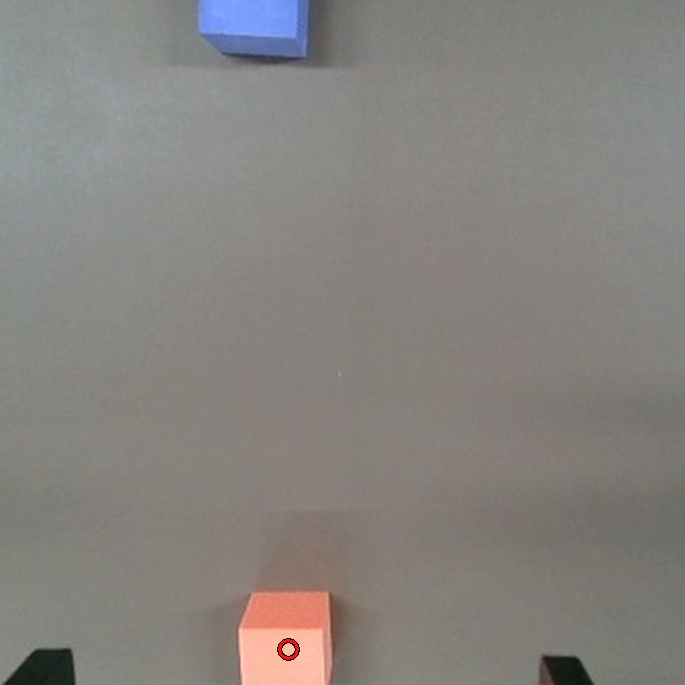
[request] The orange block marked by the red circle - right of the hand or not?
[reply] nope
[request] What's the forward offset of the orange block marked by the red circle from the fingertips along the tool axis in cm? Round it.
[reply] 38
